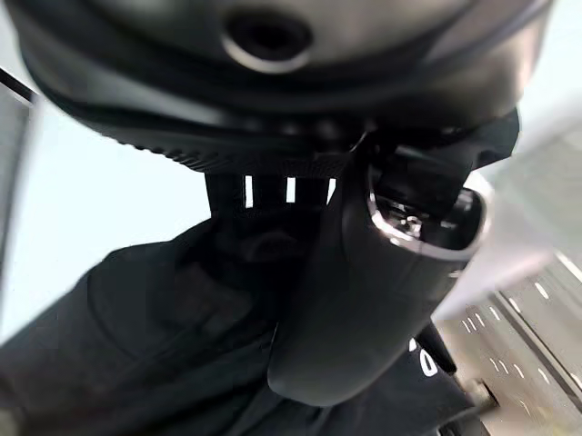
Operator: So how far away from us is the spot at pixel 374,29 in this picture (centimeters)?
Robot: 4.2
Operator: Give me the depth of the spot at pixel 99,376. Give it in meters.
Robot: 0.093
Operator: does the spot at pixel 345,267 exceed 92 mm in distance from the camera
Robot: no
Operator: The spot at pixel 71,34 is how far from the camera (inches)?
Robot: 1.8
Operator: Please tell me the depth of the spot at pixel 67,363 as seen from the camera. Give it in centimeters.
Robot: 9.4
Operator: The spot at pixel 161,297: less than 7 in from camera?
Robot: yes
